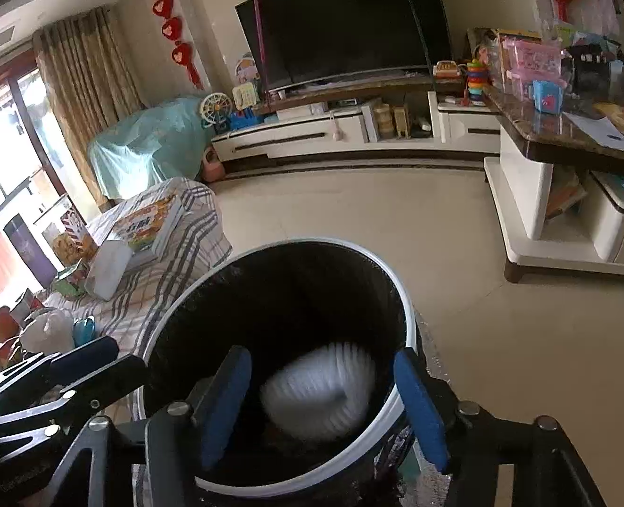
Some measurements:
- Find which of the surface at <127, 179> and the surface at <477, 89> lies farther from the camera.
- the surface at <127, 179>
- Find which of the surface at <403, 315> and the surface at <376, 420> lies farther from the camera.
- the surface at <403, 315>
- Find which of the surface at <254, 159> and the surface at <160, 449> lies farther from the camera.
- the surface at <254, 159>
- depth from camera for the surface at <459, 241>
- around 91.6 cm
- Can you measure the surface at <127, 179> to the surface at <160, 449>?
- around 233.7 cm
